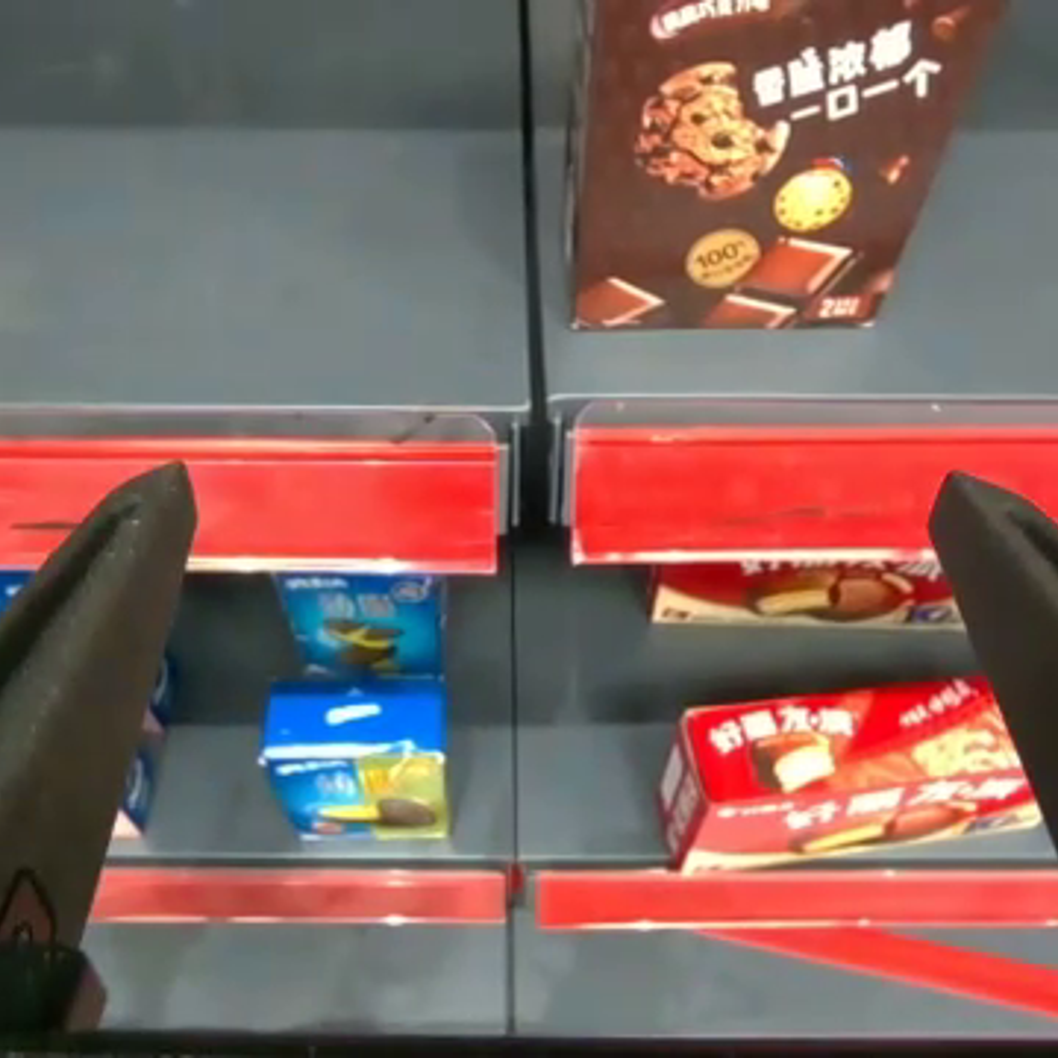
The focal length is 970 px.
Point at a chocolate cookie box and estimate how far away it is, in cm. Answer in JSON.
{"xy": [762, 113], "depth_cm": 23.2}
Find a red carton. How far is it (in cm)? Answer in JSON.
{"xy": [809, 777], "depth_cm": 50.8}
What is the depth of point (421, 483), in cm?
26.8
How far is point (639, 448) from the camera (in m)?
0.265
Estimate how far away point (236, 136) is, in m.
0.347
